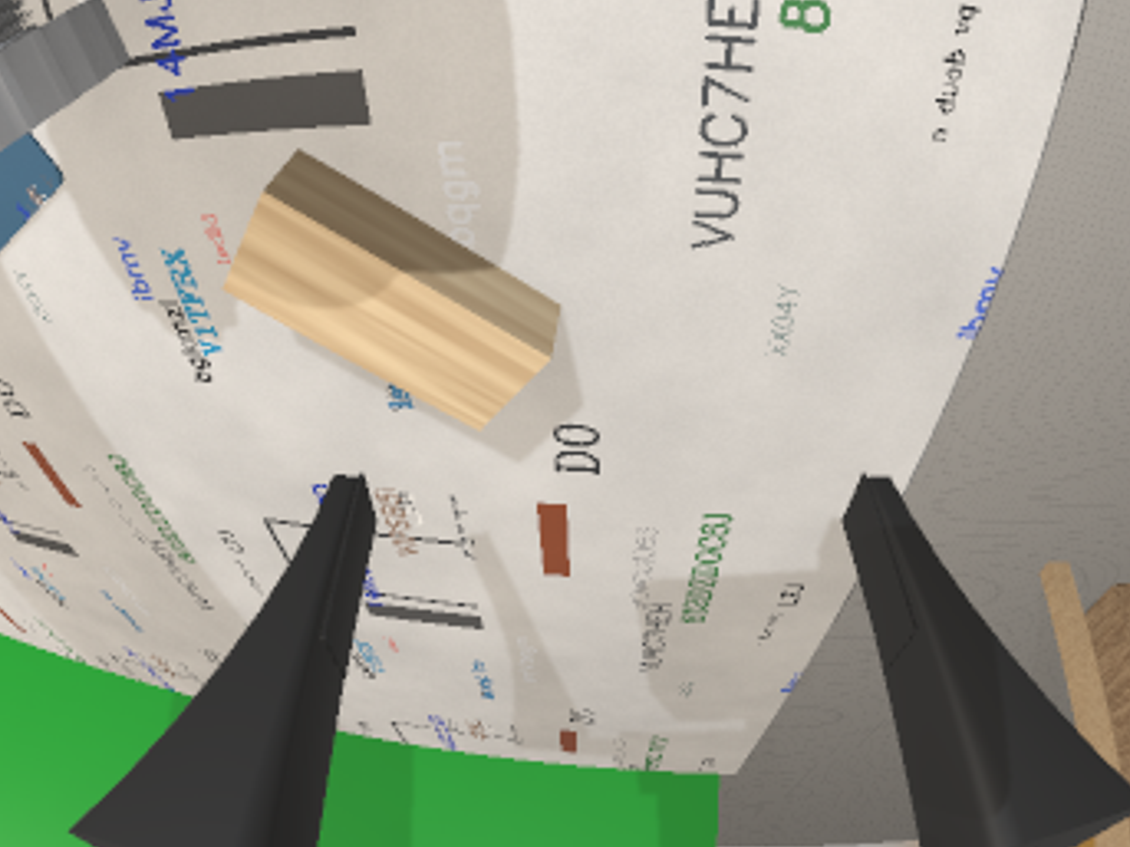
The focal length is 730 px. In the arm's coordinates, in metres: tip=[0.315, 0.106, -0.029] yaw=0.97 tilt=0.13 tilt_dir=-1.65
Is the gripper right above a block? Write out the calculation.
Block: at (390, 291)
Going straight down, the gripper lands at: (626, 376)
Offset right in the picture ≈ -0.041 m
Offset up in the picture ≈ 0.029 m
Picture right, in the arm's axes = (cos(yaw), sin(yaw)) = (cos(0.97), sin(0.97)) = (0.565, 0.825)
Picture up, in the arm's axes = (-sin(yaw), cos(yaw)) = (-0.825, 0.565)
Move = offset right × picture right + offset up × picture up = -0.041 × (0.565, 0.825) + 0.029 × (-0.825, 0.565) = (-0.047, -0.017) m
New position = tip + move = (0.315, 0.106) + (-0.047, -0.017) = (0.268, 0.089) m
Distance to move = √((-0.047)² + (-0.017)²) = 0.050 m
Lined up (within 0.02 m)? 0.050 ≥ 0.02, so no
